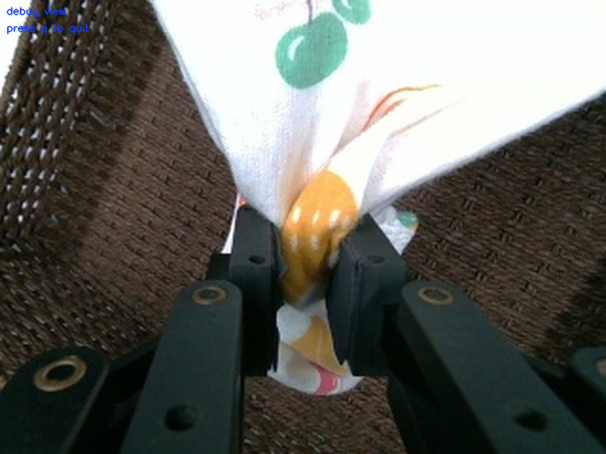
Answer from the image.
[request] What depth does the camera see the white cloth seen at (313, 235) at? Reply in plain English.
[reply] The white cloth seen at (313, 235) sits about 9.4 cm away.
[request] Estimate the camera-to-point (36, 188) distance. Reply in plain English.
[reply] It's roughly 28.0 cm from the lens.
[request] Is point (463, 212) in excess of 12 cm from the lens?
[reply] yep
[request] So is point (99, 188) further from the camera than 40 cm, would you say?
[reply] nope
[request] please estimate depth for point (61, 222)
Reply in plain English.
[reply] It's 29.9 cm away.
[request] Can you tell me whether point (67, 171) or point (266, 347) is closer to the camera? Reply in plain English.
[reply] That's point (266, 347).
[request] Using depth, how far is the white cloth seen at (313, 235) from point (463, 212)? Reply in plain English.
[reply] I'd say 17.5 cm.
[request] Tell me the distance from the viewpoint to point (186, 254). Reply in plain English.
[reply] Around 28.2 cm.
